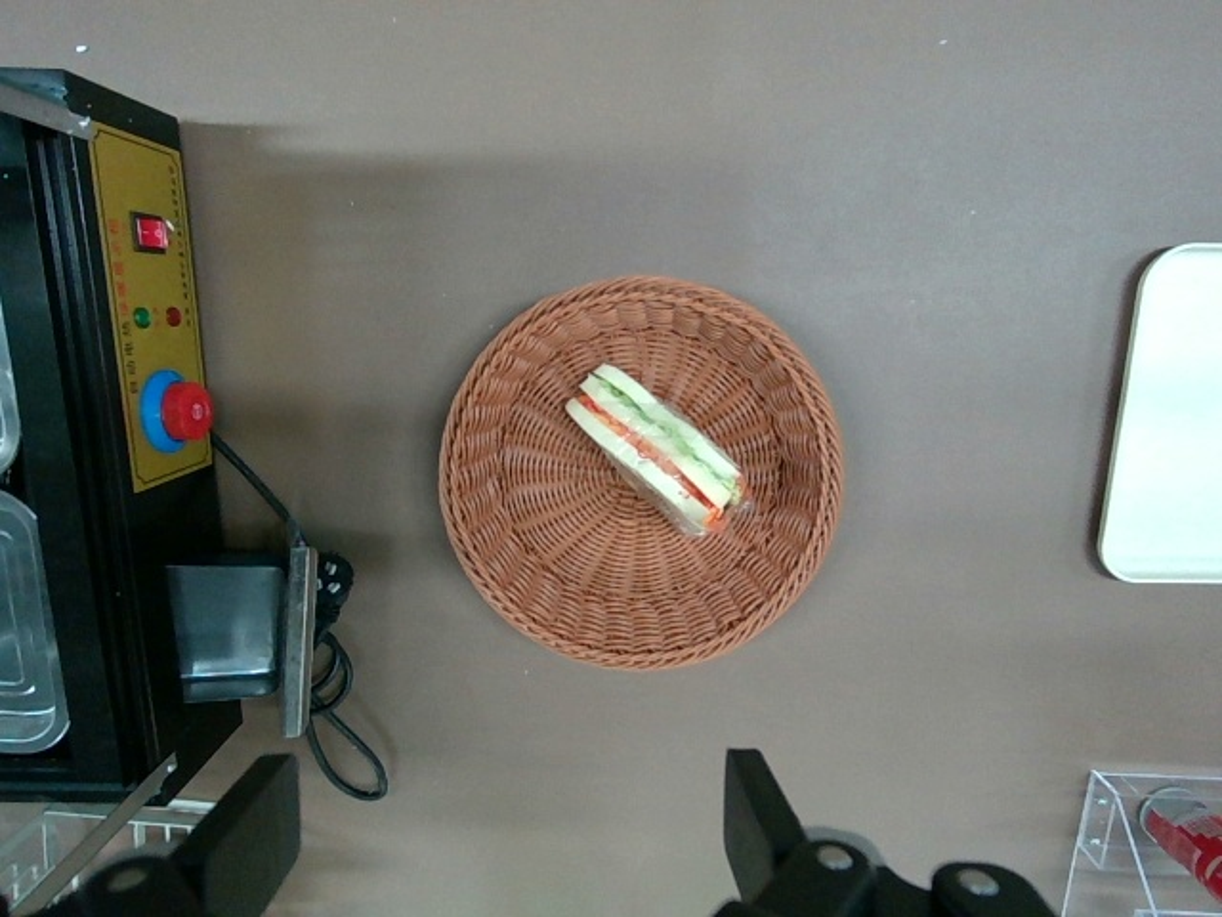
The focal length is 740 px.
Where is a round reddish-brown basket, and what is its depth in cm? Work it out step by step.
Position in the image: (516, 554)
Opposite edges: (440, 473), (842, 473)
Size in the image = 842 − 440 = 402 px
Actual size ≈ 29.1 cm
Distance = focal length × actual size ÷ size in the image = 740 × 29.1 ÷ 402 = 53.6 cm
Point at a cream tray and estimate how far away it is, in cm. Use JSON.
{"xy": [1169, 411], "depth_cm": 57.3}
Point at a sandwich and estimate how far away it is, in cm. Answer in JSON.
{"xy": [655, 449], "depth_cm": 48.9}
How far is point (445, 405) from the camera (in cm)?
58.1
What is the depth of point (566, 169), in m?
0.544
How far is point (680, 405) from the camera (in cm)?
55.8
